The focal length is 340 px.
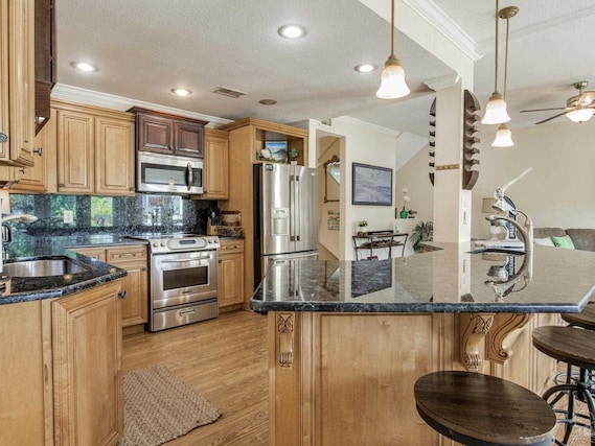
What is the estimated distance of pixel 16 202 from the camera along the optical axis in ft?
10.5

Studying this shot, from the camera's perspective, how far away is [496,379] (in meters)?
1.11

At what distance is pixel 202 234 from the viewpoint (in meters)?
4.44

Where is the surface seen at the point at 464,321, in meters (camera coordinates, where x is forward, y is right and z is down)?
(1.23, 0.60, 0.35)

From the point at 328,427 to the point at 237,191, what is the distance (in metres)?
3.35

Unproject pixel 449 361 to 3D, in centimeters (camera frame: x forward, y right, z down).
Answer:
(125, 55, 50)

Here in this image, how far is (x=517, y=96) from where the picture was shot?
4253mm

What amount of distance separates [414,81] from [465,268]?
7.39 ft

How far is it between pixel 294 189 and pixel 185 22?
233 centimetres

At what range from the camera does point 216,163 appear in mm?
4285

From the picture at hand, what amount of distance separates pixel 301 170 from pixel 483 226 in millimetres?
3941

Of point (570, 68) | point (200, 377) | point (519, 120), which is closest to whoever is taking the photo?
point (200, 377)

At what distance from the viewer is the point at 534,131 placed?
576 cm

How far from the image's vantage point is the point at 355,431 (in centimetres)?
124

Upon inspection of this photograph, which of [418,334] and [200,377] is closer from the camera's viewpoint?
[418,334]

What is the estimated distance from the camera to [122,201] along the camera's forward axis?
384 centimetres

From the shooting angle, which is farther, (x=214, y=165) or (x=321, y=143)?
(x=321, y=143)

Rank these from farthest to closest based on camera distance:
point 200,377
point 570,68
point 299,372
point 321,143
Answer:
1. point 321,143
2. point 570,68
3. point 200,377
4. point 299,372

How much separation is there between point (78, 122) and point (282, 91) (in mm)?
2014

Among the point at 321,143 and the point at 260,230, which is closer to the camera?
the point at 260,230

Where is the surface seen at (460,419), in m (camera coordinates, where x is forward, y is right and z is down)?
(0.90, 0.43, 0.52)

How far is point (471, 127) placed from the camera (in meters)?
3.04

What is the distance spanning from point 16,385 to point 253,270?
116 inches
